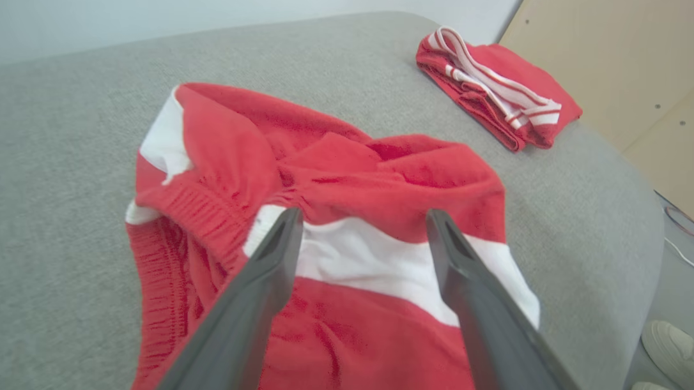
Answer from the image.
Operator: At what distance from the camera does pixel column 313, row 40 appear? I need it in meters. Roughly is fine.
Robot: 0.36 metres
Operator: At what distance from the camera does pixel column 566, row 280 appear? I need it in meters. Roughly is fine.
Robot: 0.23 metres
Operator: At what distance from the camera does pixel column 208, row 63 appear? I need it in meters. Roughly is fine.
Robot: 0.28 metres
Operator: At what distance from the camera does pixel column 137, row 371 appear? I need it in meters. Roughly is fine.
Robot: 0.12 metres
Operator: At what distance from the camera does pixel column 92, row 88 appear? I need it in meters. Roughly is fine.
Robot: 0.22 metres
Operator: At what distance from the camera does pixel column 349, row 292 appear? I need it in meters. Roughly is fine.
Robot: 0.12 metres
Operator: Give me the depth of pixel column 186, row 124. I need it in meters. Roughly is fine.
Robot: 0.15 metres
